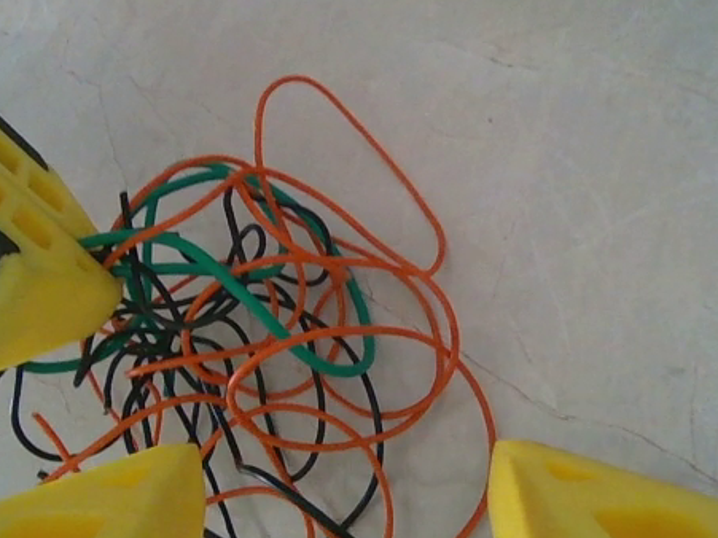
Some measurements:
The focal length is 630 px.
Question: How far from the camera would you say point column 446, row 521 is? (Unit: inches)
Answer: Approximately 6.0 in

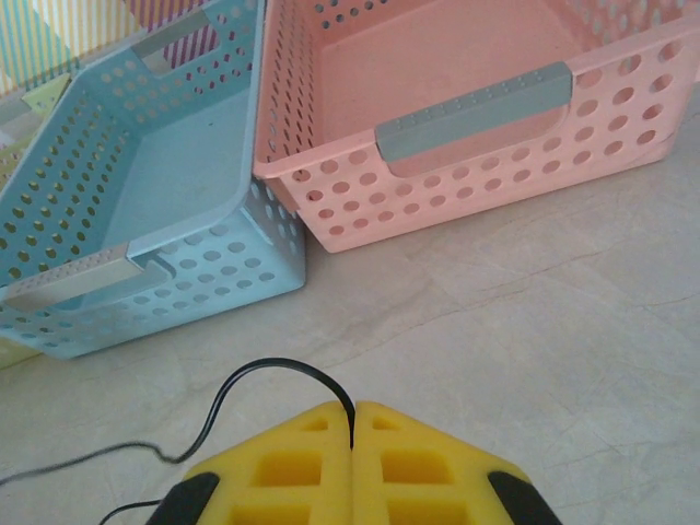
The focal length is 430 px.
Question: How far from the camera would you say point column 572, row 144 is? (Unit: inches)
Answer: Approximately 8.0 in

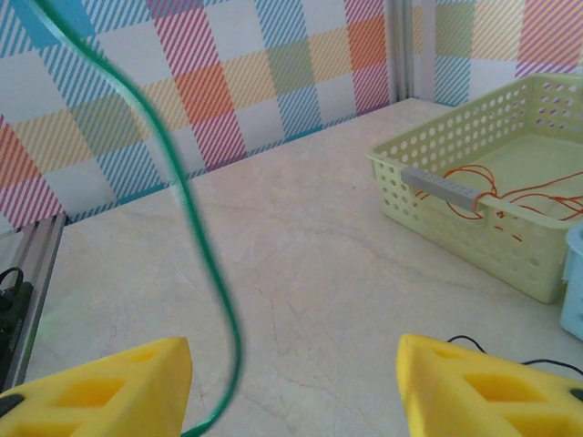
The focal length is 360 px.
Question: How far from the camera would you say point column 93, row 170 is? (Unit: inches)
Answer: Approximately 24.4 in

